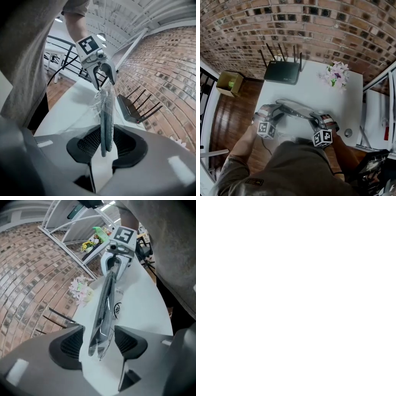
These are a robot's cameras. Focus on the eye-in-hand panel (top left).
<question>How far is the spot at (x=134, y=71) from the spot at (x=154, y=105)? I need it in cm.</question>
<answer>69.1 cm</answer>
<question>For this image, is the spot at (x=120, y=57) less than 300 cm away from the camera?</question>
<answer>yes</answer>
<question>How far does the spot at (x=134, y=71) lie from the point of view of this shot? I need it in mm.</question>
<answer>789 mm</answer>
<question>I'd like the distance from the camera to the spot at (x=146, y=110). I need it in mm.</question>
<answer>401 mm</answer>
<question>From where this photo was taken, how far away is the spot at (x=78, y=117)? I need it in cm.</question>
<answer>20.6 cm</answer>
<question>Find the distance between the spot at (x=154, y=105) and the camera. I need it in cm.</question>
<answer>34.8 cm</answer>
